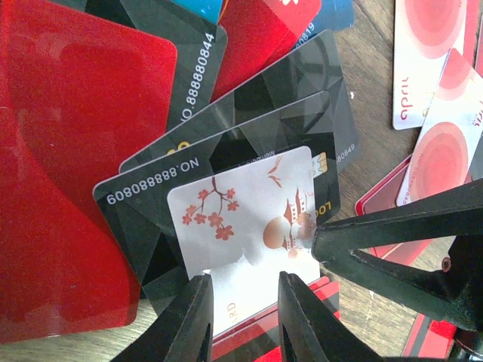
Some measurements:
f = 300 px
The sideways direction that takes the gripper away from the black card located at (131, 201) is right.
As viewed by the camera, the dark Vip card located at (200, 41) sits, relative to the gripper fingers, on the left.
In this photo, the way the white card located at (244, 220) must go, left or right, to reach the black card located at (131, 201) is left.
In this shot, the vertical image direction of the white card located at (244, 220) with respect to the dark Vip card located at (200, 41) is down.
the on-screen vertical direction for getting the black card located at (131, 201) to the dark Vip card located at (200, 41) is up
